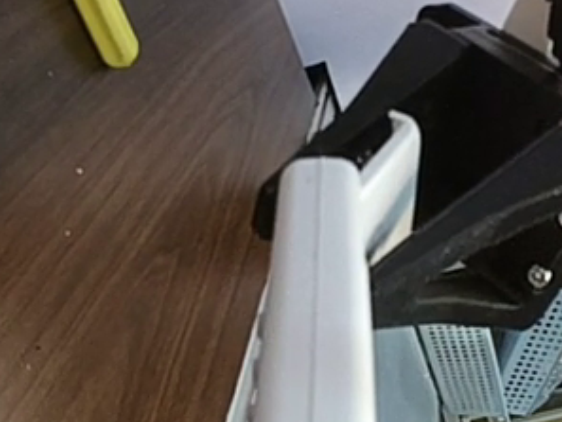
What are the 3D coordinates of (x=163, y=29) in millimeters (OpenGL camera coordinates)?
(-70, 106, -361)

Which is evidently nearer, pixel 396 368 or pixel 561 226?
pixel 561 226

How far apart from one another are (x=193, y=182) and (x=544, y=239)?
0.231m

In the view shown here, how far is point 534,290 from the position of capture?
17.1 centimetres

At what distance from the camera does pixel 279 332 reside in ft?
0.302

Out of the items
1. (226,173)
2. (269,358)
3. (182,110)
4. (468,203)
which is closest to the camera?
(269,358)

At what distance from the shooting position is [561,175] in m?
0.141

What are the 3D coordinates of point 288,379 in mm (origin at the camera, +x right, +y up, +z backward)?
(1, -23, -84)

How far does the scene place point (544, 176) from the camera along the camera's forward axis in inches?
5.58

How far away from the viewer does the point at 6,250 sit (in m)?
0.206

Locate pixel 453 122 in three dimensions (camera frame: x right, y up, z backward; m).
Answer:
(0.053, 0.027, -0.190)

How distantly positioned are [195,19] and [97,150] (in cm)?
17.5

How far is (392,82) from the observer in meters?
0.164

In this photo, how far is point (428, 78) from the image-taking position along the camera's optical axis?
0.166 metres

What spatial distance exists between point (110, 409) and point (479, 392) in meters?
0.848

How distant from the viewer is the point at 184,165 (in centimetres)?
35.2

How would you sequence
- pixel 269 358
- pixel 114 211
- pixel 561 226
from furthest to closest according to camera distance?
1. pixel 114 211
2. pixel 561 226
3. pixel 269 358

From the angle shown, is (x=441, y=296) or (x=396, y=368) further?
(x=396, y=368)

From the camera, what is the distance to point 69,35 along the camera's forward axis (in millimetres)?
268

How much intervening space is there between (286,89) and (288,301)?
1.660ft

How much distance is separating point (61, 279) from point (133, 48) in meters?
0.122

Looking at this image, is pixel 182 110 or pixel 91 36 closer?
pixel 91 36
